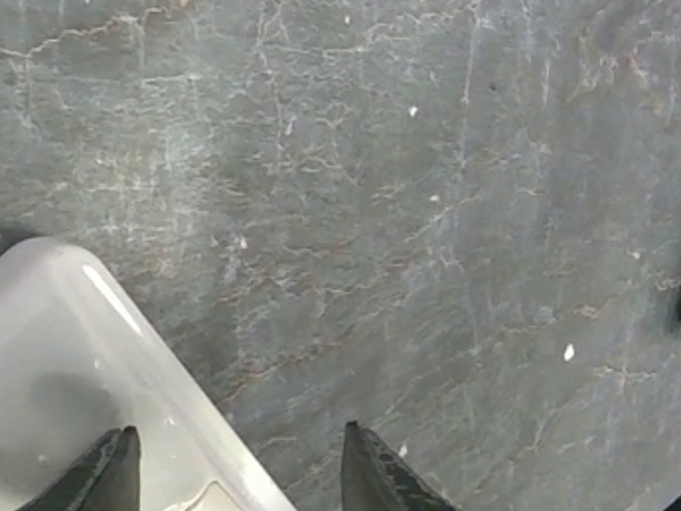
Looking through the camera, pixel (166, 178) is about 7 inches away.
When pixel (445, 0) and pixel (129, 28) are compared by camera distance, the farther is pixel (445, 0).
Of pixel (328, 164) and pixel (395, 350), the more distant from the viewpoint is pixel (395, 350).
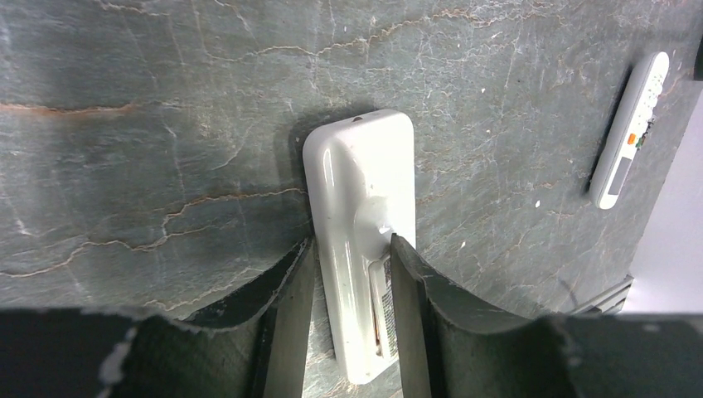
Looking through the camera, pixel (473, 300) is about 3 inches away.
When pixel (128, 260) and pixel (521, 281) are compared by camera distance, the farther is pixel (521, 281).
Of pixel (529, 240) and pixel (425, 33), the more distant from the viewpoint is pixel (529, 240).
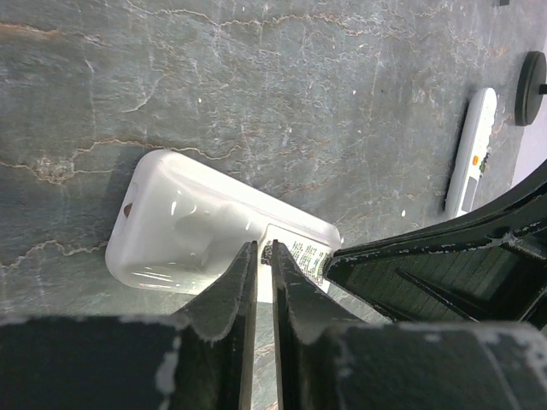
Looking through the camera, pixel (240, 74) is about 6 inches away.
When pixel (466, 341) and pixel (106, 50) are compared by camera distance, the farther is pixel (106, 50).
Of pixel (309, 45) and pixel (48, 266), the more distant from the viewpoint is pixel (309, 45).
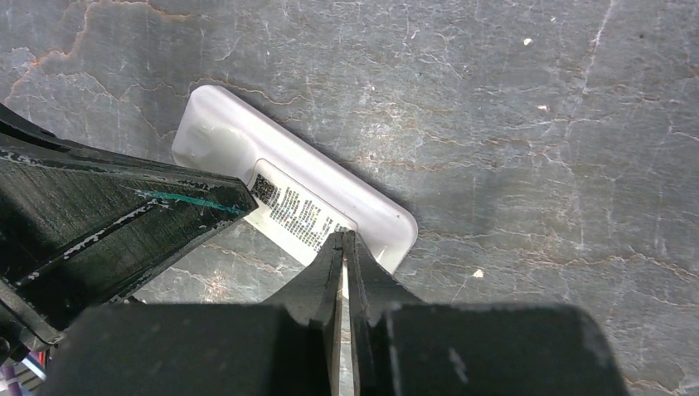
Looking through the camera, pixel (666, 70) is about 5 inches away.
When pixel (299, 126) and pixel (634, 165) are compared by camera distance, the farther is pixel (299, 126).
Of pixel (399, 105) and pixel (591, 110), the more distant from the viewpoint is pixel (399, 105).
